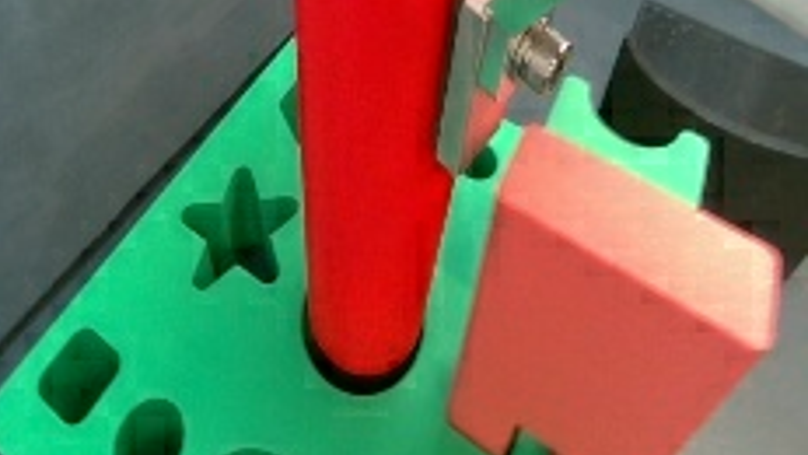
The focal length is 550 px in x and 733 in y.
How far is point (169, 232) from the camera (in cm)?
26.0
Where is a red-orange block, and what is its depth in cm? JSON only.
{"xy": [613, 316], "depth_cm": 13.5}
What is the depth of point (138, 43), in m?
0.34
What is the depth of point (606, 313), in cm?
13.6
